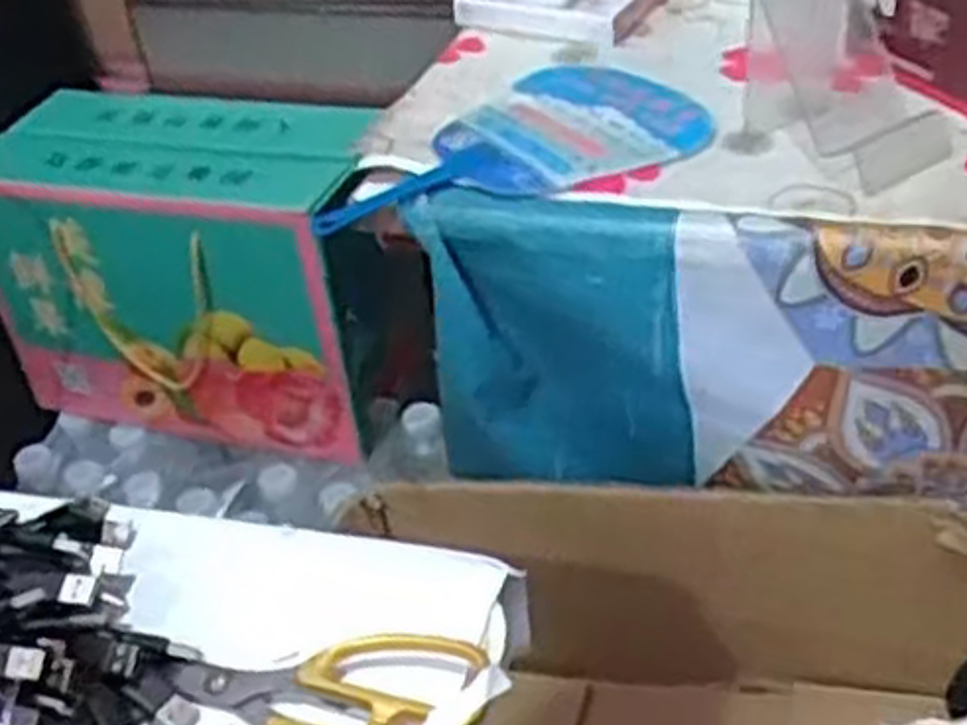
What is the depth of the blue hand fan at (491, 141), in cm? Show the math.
Endpoints: (313, 221), (713, 118)
Physical size ≈ 25.9 cm
Size in pixels = √((713 - 313)² + (221 - 118)²) = 413 px
Focal length ≈ 1300 px
Depth = focal length · physical size / size in pixels = 1300 · 25.9 / 413 = 81.5 cm
